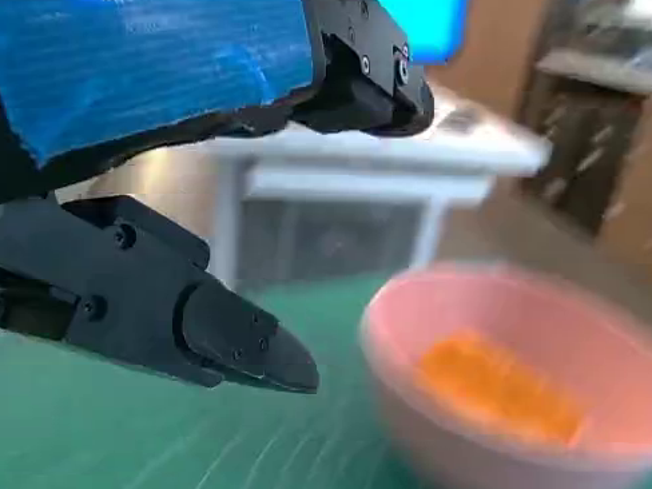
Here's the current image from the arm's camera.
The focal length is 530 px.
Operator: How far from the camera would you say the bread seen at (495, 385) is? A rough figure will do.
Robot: 0.4 meters
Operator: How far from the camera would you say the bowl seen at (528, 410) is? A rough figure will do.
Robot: 0.4 meters
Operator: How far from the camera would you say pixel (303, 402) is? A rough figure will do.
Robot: 0.4 meters
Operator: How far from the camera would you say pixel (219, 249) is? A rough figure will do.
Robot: 1.3 meters
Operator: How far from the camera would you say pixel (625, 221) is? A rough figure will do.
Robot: 2.4 meters
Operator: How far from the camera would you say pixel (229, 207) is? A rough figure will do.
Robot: 1.2 meters
